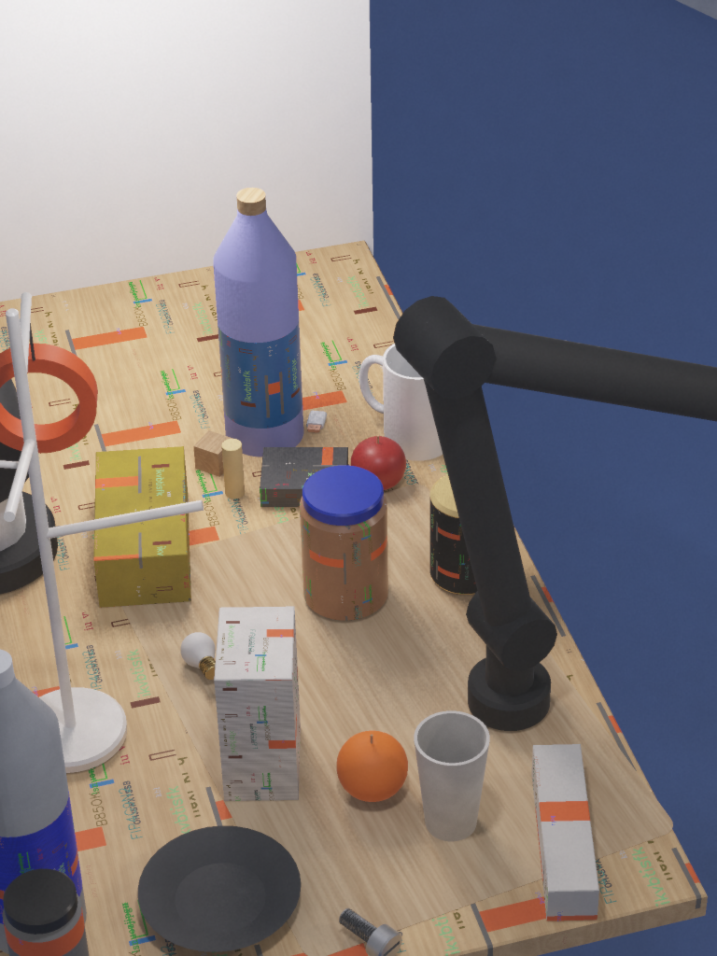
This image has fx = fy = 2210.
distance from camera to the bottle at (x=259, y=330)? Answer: 233 cm.
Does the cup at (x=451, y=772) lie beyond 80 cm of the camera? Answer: Yes.
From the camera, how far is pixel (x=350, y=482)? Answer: 218 cm.
